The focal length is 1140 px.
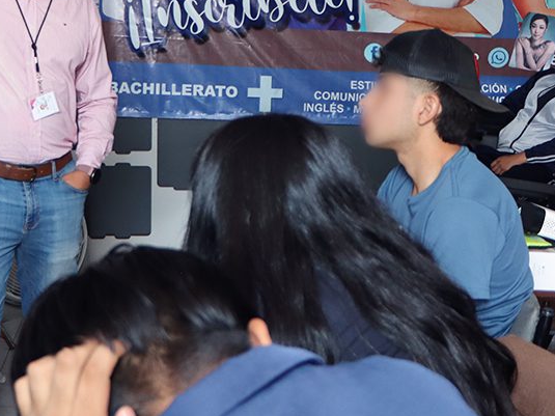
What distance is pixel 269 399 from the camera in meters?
0.88

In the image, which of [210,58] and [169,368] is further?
[210,58]

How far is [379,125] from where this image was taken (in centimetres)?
235

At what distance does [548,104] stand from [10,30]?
117 inches

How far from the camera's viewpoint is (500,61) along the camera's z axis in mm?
5496

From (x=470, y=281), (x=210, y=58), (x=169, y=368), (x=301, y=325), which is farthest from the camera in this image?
(x=210, y=58)

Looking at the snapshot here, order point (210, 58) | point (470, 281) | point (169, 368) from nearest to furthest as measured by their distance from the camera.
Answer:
point (169, 368)
point (470, 281)
point (210, 58)

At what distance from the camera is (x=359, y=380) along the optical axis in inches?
37.6

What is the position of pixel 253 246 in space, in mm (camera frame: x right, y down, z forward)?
(-31, 49, 1462)

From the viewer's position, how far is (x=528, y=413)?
71.9 inches

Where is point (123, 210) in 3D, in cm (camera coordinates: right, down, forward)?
(-73, 1, 541)

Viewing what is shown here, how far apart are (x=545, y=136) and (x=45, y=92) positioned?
2865 mm

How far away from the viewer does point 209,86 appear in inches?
208

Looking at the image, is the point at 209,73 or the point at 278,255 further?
the point at 209,73

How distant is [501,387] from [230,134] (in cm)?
52

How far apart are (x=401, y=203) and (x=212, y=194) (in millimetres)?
941

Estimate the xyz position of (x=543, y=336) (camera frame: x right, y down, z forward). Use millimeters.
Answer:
(710, 344, 3132)

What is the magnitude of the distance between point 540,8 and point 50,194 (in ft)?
10.4

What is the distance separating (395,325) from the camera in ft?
4.89

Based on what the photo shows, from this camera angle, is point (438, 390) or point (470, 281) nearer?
point (438, 390)

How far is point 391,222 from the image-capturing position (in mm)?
1582

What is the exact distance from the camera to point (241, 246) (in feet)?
4.81

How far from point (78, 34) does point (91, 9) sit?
0.15 metres
